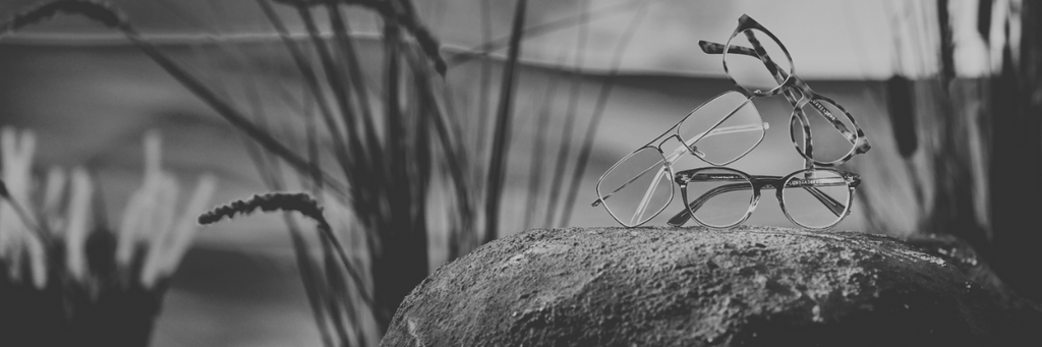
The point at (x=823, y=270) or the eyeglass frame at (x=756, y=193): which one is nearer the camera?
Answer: the point at (x=823, y=270)
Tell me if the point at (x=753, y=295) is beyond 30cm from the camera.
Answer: yep
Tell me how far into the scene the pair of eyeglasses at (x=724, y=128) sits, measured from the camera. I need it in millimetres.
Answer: 719mm
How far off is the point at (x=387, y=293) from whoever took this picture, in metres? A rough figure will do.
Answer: 0.89m
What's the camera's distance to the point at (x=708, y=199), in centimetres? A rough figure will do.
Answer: 71cm
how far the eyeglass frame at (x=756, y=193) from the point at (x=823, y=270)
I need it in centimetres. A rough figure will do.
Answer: 13cm
